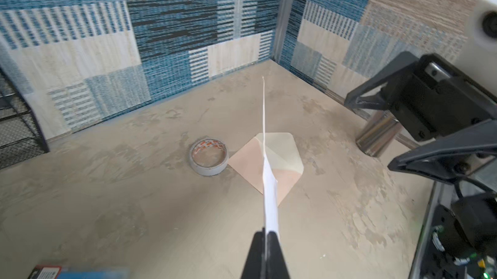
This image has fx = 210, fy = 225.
Is the tape roll skinnier than 20cm? Answer in JSON.
=> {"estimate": true}
Could you work out how the envelope located at (245, 161) must move to reach the tape roll located at (208, 152), in terms of the camera's left/right, up/down and forward/back? Report lengths in cm. Use signs: + is left and up and forward. Answer in JSON.
=> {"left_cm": 9.2, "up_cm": 2.1, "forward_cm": -0.1}
